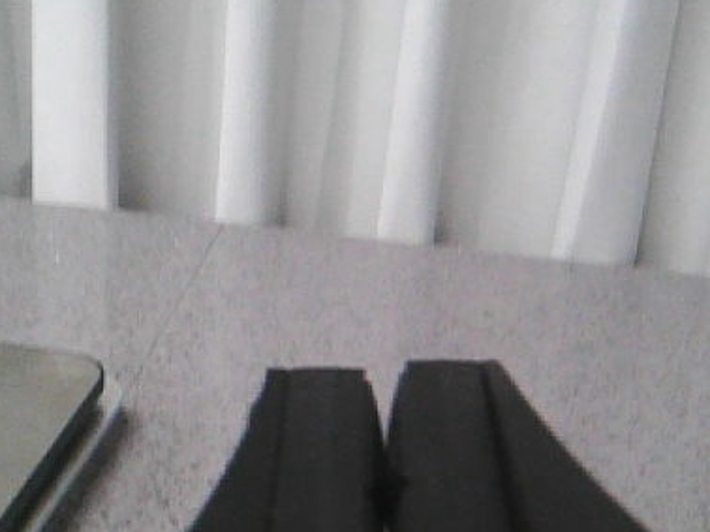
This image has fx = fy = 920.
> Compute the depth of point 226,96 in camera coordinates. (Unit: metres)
Approximately 0.695 m.
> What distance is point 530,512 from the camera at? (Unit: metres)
Approximately 0.080 m.
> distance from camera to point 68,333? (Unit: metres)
Approximately 0.559 m.
